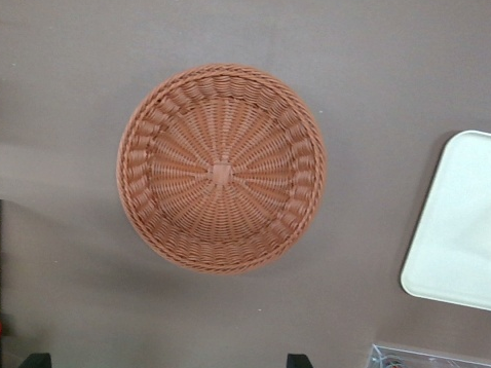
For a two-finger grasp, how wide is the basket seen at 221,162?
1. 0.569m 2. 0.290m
2
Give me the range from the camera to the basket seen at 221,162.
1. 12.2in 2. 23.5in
2
